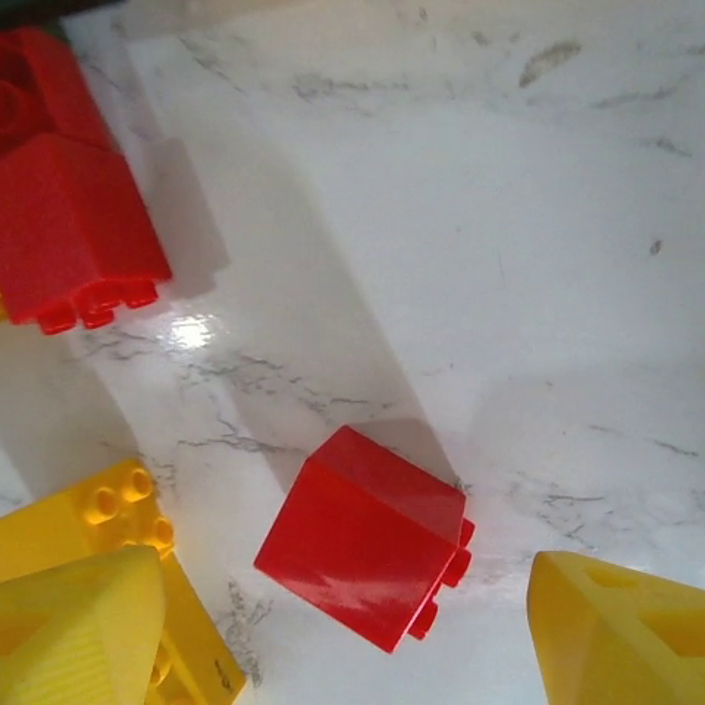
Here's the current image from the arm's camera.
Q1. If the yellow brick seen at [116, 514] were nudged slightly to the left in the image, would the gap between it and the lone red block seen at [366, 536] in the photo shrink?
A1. No.

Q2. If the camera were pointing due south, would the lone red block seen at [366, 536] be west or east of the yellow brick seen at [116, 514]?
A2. West.

